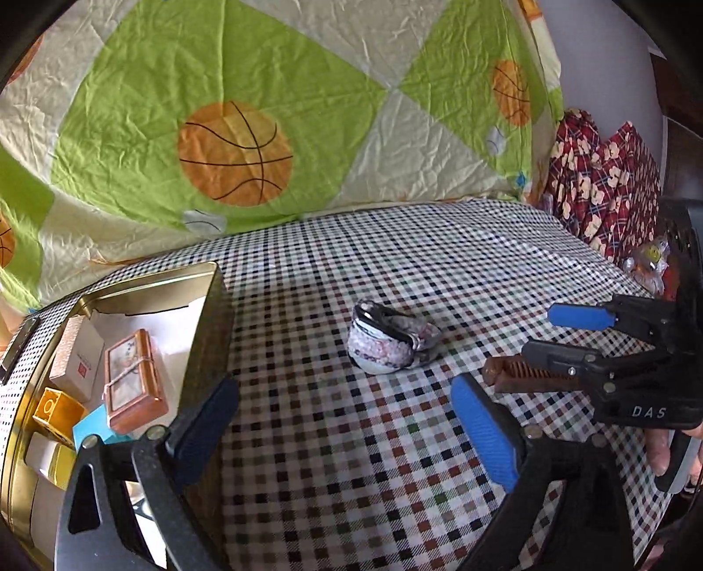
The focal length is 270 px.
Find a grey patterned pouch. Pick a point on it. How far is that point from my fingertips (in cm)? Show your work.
Where the fingertips would meet: pixel (343, 370), depth ≈ 13.1 cm
Grey patterned pouch: pixel (391, 338), depth ≈ 17.0 cm
Forward = object depth - fingertip depth = 17.0 - 13.1 = 3.9 cm
Right of the fingertips ≈ 3.1 cm
Down from the fingertips ≈ -1.0 cm
Distance = √(forward² + right² + down²) = √(3.9² + 3.1² + (-1.0)²) = 5.1 cm
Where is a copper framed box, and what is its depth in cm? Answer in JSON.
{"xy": [131, 387], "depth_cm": 11.7}
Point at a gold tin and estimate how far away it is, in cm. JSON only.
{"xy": [210, 308], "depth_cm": 18.1}
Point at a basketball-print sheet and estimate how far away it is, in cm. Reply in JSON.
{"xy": [237, 154], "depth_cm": 29.8}
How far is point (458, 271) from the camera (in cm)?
28.5
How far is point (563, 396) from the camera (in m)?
0.15
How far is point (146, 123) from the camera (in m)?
0.22
